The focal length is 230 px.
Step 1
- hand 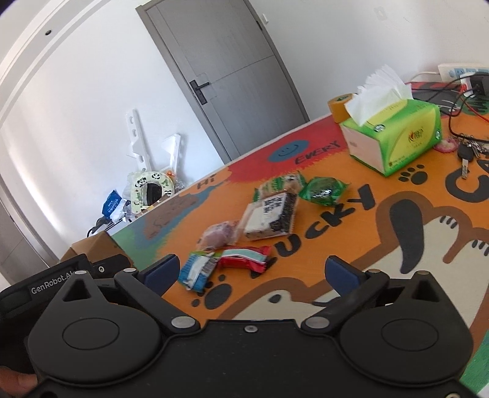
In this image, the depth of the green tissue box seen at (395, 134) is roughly 22.4 cm.
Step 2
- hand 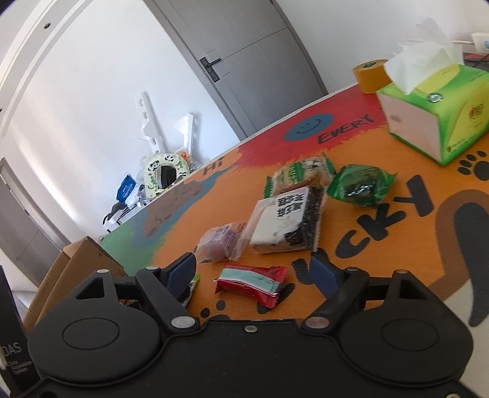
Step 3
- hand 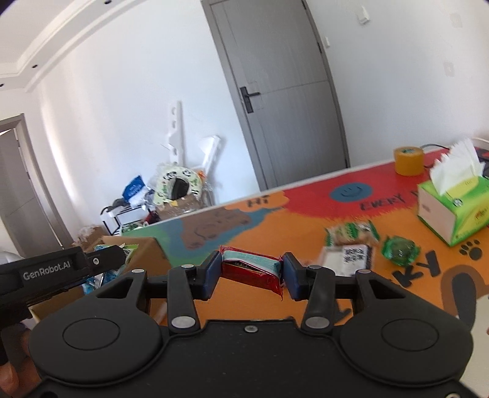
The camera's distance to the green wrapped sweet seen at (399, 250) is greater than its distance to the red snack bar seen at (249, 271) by 10.2 cm.
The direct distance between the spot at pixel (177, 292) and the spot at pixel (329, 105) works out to 199.7 cm.
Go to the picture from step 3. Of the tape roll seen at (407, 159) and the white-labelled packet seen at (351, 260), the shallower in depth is the white-labelled packet.
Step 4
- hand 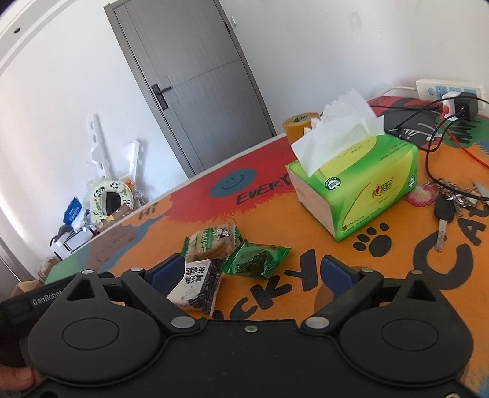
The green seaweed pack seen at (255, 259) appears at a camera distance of 20.7 cm.
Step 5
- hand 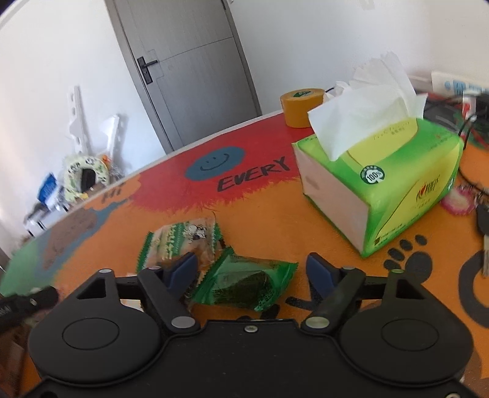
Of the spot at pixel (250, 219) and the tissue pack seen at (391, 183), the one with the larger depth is the spot at pixel (250, 219).
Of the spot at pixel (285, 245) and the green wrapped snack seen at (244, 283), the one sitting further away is the spot at pixel (285, 245).
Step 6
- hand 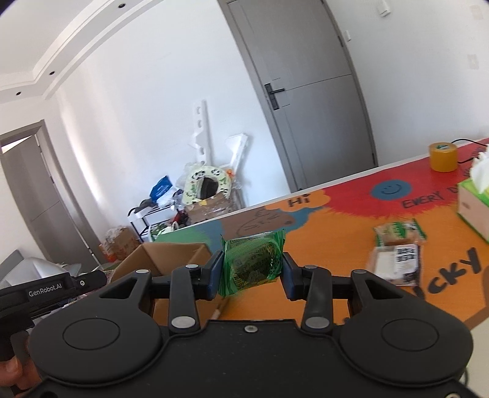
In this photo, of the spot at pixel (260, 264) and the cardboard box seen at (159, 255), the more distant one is the cardboard box seen at (159, 255).
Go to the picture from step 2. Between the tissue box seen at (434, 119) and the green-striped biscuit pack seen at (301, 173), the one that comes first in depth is the tissue box.
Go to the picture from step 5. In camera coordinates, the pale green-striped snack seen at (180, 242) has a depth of 18.5 cm.
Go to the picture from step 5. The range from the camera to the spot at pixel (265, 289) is 12.6 cm.
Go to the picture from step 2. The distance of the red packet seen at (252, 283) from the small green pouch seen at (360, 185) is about 11.1 cm.
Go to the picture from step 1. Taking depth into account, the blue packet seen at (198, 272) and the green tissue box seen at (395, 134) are 28.4 cm apart.
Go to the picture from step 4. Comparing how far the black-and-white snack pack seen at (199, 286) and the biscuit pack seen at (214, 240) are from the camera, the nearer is the black-and-white snack pack.
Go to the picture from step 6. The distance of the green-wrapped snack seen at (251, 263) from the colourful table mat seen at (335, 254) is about 24.8 cm.
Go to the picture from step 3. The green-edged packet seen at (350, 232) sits 30.2 cm from the camera.
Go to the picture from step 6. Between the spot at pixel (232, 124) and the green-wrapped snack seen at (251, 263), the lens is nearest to the green-wrapped snack seen at (251, 263).
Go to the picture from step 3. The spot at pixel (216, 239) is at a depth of 44.1 cm.
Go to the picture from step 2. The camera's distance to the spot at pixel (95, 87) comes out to 147.4 cm.
